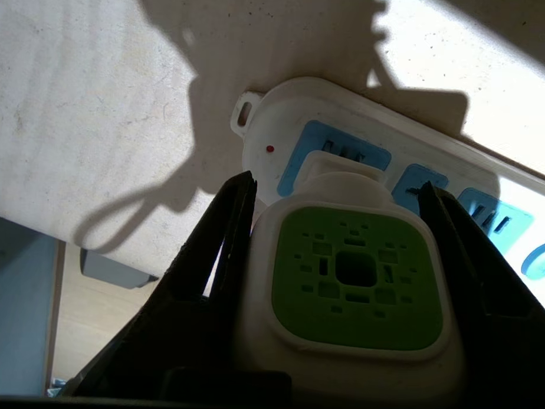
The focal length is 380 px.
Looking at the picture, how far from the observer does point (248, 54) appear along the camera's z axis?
160mm

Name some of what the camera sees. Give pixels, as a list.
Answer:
- power strip [457, 187]

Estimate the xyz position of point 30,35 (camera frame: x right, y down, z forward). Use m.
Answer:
(-0.099, -0.069, 0.166)

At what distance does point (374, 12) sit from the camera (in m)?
0.15

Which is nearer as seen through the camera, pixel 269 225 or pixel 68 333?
pixel 269 225

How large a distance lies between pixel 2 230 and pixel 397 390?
4.081ft

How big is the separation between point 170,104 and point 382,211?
11.9 centimetres

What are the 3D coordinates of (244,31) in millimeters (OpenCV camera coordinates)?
(-11, -70, 156)

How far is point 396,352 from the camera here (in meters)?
0.07

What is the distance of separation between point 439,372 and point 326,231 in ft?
0.12

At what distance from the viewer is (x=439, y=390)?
2.68 inches

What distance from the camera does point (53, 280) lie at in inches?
52.59

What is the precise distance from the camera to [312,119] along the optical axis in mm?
149

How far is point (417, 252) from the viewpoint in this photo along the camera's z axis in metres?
0.09

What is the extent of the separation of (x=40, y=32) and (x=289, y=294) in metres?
0.16

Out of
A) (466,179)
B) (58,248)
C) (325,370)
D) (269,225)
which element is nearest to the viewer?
(325,370)

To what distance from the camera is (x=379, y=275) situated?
82 mm

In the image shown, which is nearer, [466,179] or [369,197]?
[369,197]
